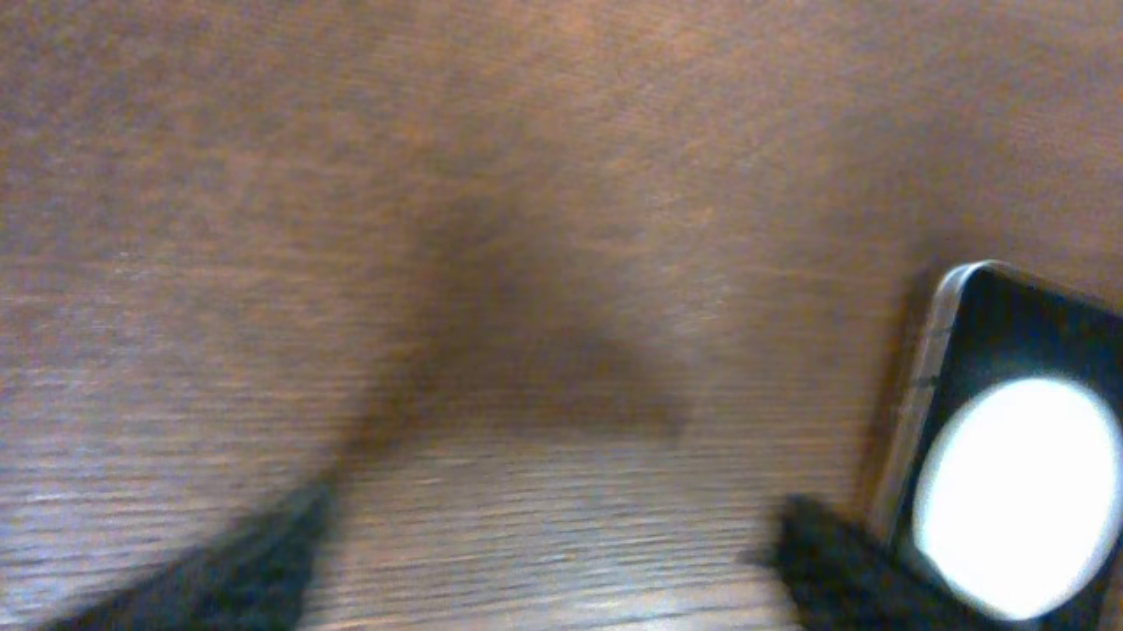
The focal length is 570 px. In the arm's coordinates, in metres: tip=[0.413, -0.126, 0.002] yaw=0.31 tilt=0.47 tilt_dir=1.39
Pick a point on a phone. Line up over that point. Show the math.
Phone: pixel (995, 514)
Going straight down, the gripper lands at: (541, 490)
Offset right in the image: about 0.104 m
Offset up in the image: about -0.012 m
Image right, in the arm's axes = (cos(yaw), sin(yaw)) = (cos(0.31), sin(0.31)) = (0.952, 0.305)
Image up, in the arm's axes = (-sin(yaw), cos(yaw)) = (-0.305, 0.952)
Move = offset right * image right + offset up * image up = 0.104 * (0.952, 0.305) + (-0.012) * (-0.305, 0.952) = (0.103, 0.020) m
Goal = tip + move = (0.413, -0.126) + (0.103, 0.020) = (0.516, -0.106) m
Length of the move = sqrt(0.103^2 + 0.020^2) = 0.105 m
Lined up already (within 0.02 m)? 0.105 >= 0.02, so no
